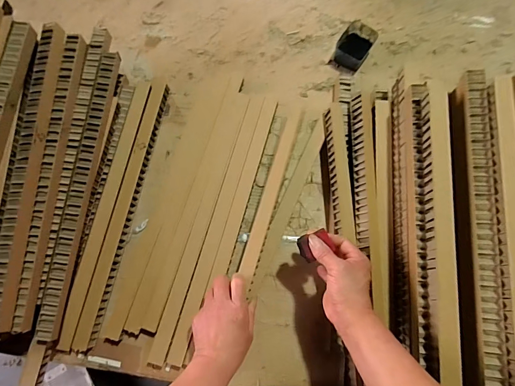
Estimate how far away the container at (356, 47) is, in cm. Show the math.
Endpoints: (364, 24), (340, 68)
Physical size ≈ 10.2 cm
Apparent size = √((364 - 340)² + (68 - 24)²) = 50 px
Focal length ≈ 330 px
Distance from the camera = focal length · physical size / apparent size = 330 · 10.2 / 50 = 67.3 cm
